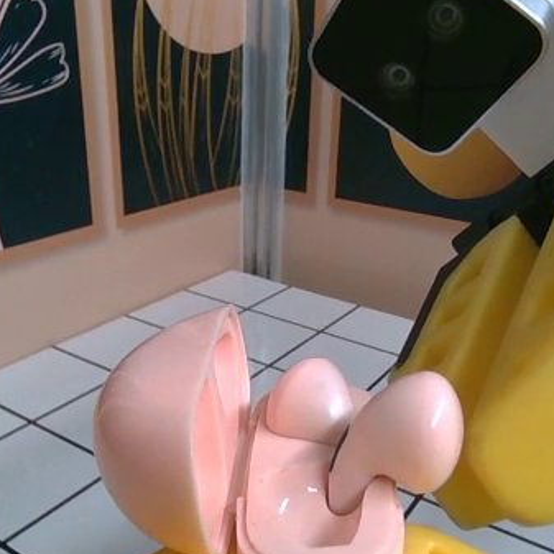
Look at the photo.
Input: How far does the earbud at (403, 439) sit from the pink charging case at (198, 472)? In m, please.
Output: 0.025 m or so.
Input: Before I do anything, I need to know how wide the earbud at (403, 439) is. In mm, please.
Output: It's about 12 mm across.
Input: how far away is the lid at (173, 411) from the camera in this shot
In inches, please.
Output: Approximately 3.0 in.
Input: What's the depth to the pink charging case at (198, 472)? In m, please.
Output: 0.074 m or so.
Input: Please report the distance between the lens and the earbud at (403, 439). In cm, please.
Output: That's 8.0 cm.
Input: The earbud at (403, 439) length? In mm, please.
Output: 18 mm.
